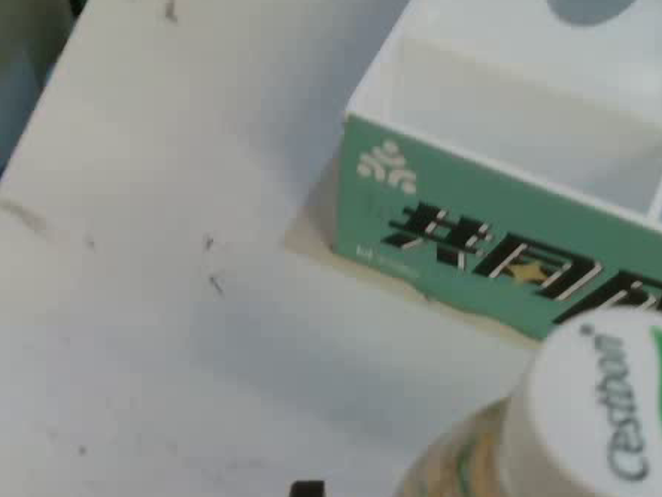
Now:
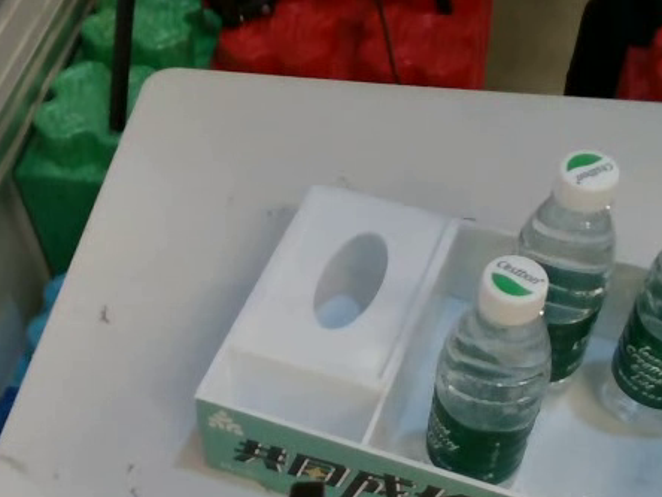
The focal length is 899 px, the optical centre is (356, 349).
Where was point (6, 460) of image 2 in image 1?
[13, 210]
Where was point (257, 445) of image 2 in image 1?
[435, 215]
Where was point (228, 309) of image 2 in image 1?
[363, 23]
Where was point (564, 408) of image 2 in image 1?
out of view
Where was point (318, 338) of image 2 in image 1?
[556, 38]
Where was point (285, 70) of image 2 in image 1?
out of view
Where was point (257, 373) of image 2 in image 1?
[440, 95]
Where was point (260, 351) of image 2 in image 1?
[456, 49]
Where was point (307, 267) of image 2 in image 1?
out of view
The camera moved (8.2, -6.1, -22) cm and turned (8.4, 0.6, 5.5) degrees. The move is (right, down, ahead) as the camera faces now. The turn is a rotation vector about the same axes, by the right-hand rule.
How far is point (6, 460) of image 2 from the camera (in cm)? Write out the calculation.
Match in image 1: (13, 210)
Lens distortion: small
With the camera's turn undone = (13, 210) rotated by (-8.4, -0.6, -5.5) degrees = (0, 376)
Parallax in y = 376 - 460 = -84 px
Pixels from centre = 376 - 349 = 27 px
Depth = (focal length × move down - pixels from centre × move ahead) / parallax = (899 × (-6.1) - 27 × (-22)) / (-84) = (-5483.9 - (-594)) / (-84) = -4889.9 / (-84) = 58.2 cm
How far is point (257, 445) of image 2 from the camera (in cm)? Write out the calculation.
Match in image 1: (435, 215)
Lens distortion: small
With the camera's turn undone = (435, 215) rotated by (-8.4, -0.6, -5.5) degrees = (418, 341)
Parallax in x = 418 - 257 = 161 px
Pixels from centre = 418 - 356 = 62 px
Depth = (focal length × move right - pixels from centre × move ahead) / parallax = (899 × 8.2 - 62 × (-22)) / 161 = (7371.8 - (-1364)) / 161 = 8735.8 / 161 = 54.3 cm
